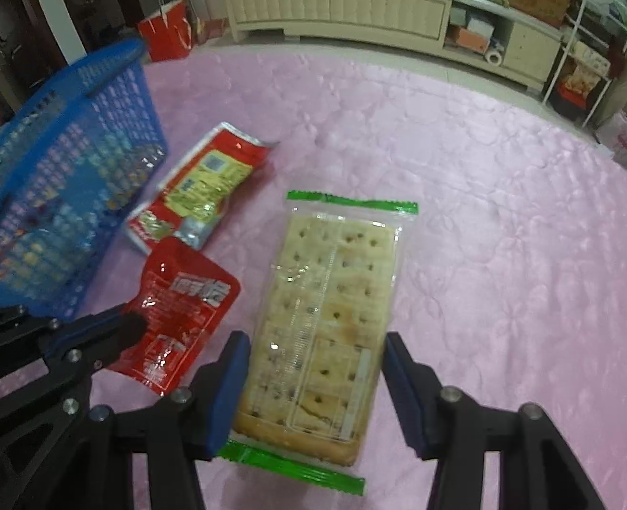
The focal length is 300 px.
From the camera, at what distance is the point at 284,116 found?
0.288 m

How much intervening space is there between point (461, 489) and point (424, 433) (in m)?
0.023

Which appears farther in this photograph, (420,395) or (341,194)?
(341,194)

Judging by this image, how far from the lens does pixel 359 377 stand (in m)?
0.104

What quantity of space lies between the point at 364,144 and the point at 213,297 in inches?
7.81

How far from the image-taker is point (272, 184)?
24.1cm

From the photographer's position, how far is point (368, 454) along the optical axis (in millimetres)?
146

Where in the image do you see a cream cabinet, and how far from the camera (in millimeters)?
(338, 12), 1082 millimeters

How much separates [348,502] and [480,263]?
19.3 centimetres

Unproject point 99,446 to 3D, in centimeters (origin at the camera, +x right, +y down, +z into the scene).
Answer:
(-5.5, 4.8, 4.7)

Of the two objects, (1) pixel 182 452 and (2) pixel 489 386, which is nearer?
(1) pixel 182 452

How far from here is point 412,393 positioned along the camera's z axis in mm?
79

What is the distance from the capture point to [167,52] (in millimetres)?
1178

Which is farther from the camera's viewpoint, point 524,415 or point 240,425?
point 240,425

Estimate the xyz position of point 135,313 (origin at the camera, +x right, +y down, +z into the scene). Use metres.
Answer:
(-0.084, 0.027, 0.118)

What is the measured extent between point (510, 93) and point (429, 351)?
60.14 inches

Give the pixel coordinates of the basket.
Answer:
(63, 195)

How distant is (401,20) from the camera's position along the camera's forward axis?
1033 mm

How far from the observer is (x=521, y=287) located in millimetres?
189
